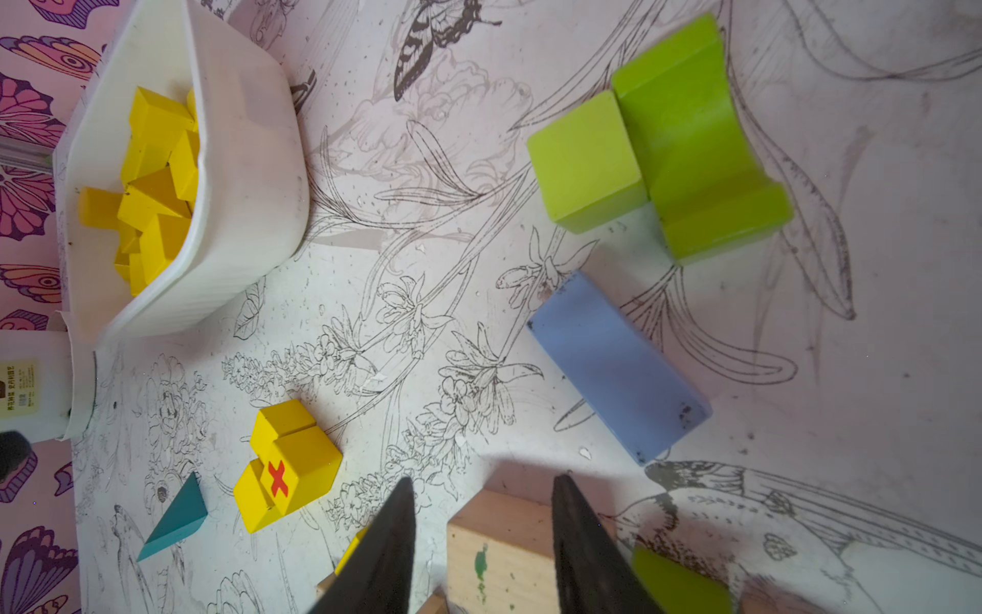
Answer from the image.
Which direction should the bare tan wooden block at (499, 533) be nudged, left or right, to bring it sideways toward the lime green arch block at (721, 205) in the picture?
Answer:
Right
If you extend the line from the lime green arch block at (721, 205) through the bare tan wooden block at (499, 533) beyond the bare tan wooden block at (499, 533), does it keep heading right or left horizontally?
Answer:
Left
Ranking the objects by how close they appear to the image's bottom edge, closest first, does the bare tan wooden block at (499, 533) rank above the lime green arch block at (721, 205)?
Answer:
Yes
